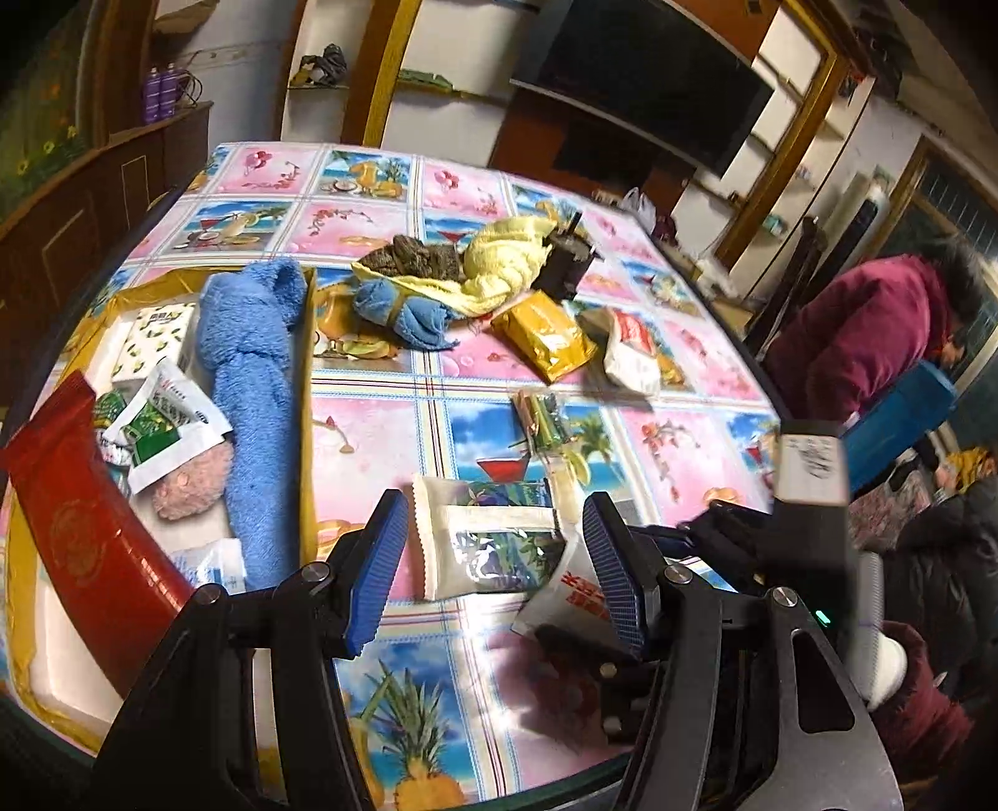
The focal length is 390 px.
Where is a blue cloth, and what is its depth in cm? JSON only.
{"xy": [421, 322], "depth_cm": 26.5}
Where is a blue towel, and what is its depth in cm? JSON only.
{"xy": [251, 308], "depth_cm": 18.6}
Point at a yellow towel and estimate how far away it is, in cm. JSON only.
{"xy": [504, 257], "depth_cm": 30.0}
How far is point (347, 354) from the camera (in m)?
0.255
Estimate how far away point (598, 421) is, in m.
0.291
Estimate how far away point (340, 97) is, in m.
1.005
